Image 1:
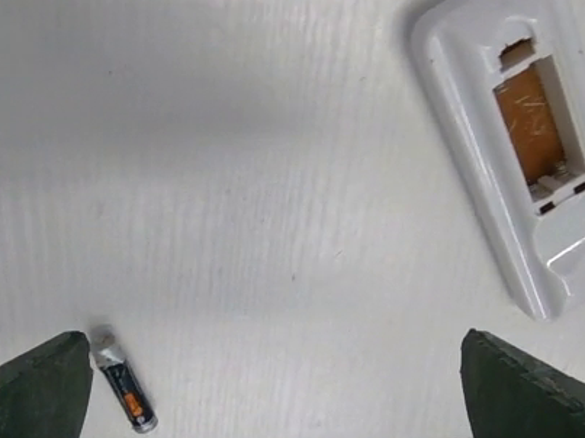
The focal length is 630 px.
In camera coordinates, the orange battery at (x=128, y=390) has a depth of 222 millimeters.
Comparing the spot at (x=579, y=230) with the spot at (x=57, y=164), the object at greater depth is the spot at (x=579, y=230).
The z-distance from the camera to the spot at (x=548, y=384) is 105 millimeters.
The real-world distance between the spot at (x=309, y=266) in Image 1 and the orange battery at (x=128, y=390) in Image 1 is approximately 79 millimeters.
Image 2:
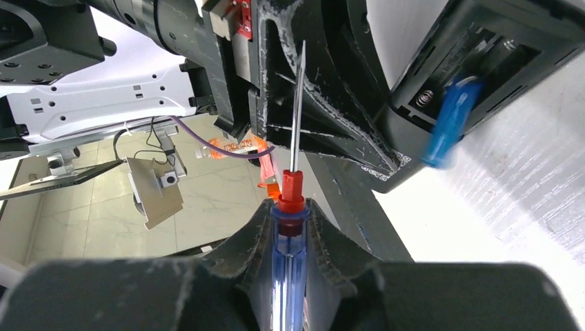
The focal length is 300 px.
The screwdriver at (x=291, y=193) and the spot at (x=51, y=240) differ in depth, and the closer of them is the screwdriver at (x=291, y=193).
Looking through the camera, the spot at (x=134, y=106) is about 391 millimeters away.
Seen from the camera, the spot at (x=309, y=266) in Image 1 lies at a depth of 225 millimeters.
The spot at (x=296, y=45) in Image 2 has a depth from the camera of 104 millimeters.
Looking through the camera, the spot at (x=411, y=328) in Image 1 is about 246 millimeters away.
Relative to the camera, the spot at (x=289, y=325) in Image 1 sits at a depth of 232 millimeters.
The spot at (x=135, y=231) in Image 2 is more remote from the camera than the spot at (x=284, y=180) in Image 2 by 2614 millimeters.
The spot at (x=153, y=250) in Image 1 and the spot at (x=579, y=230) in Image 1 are 150 millimeters apart.
